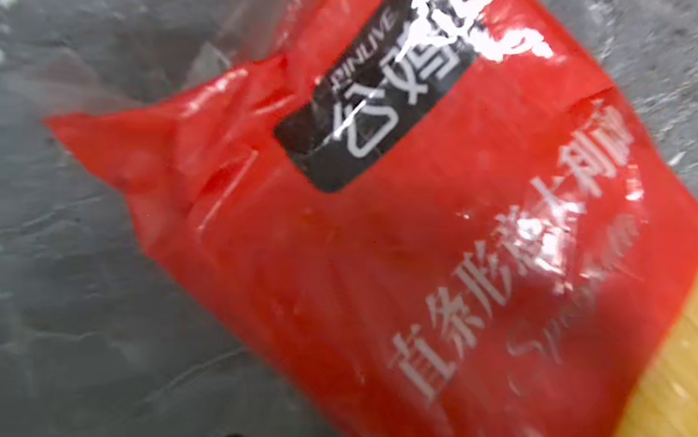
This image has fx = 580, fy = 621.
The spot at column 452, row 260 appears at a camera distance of 3.8 in.
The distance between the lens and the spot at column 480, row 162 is 3.8 in.
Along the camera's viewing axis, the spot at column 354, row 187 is 3.8 in out.
